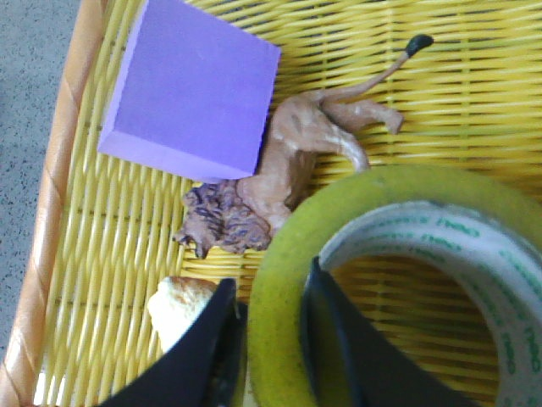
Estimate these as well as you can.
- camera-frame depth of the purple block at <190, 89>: 6.5in
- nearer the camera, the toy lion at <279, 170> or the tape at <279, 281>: The tape
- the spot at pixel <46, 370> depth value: 7.6in
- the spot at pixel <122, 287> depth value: 8.5in
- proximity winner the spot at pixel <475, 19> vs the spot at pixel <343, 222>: The spot at pixel <343, 222>
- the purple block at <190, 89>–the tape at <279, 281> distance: 3.7in
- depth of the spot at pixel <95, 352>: 8.1in
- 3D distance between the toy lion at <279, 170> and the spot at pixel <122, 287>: 4.0in
